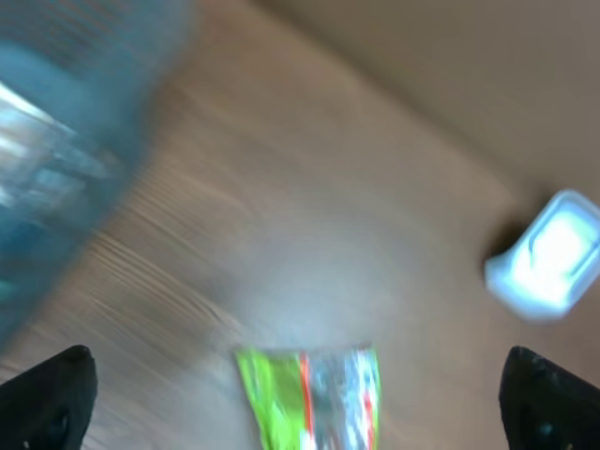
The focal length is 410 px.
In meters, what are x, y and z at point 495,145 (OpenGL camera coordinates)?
(0.279, 0.113, -0.582)

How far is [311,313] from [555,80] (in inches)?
15.20

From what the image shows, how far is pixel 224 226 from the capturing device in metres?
0.497

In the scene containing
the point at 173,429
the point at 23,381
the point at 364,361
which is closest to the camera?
the point at 23,381

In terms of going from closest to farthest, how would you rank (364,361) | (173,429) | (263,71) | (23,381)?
(23,381)
(173,429)
(364,361)
(263,71)

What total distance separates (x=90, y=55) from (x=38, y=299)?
29.1 centimetres

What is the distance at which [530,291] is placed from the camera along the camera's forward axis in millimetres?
525

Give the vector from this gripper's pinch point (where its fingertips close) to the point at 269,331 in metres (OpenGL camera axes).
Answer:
(-0.034, -0.093, -0.389)

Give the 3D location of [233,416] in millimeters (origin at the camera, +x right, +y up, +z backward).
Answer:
(-76, -218, -457)

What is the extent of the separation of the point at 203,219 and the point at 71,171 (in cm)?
15.3

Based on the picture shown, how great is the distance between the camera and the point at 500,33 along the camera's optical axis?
17.60 inches

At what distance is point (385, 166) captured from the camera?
1.842ft

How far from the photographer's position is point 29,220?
1.403ft

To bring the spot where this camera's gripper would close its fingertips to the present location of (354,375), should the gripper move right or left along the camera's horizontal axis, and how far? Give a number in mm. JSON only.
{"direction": "right", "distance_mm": 68}

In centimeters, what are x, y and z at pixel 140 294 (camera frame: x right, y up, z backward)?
(-18.3, -8.0, -46.1)

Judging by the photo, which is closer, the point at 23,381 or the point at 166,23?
the point at 23,381

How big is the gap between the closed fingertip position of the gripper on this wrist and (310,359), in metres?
0.413

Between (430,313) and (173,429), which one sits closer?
(173,429)

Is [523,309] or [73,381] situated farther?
[523,309]

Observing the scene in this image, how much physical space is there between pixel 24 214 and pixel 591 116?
0.644m

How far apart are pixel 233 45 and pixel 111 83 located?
0.167m

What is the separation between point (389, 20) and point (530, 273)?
1.188 feet

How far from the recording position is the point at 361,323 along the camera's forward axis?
510 millimetres

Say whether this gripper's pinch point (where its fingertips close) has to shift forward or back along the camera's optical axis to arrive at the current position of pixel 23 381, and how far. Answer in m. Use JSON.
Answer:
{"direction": "back", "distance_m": 0.022}

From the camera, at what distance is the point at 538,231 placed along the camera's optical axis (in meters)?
0.507

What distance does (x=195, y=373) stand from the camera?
457mm

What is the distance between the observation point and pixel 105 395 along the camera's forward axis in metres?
0.433
